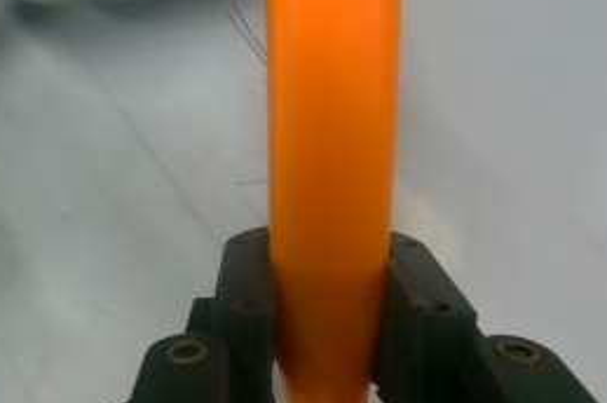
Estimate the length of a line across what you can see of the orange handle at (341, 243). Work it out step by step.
Physical size ≈ 2.1 cm
Endpoints: (270, 243), (387, 243)
Size in pixels = 387 - 270 = 117 px
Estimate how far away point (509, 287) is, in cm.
13.4
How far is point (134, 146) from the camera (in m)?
0.189
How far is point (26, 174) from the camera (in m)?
0.206
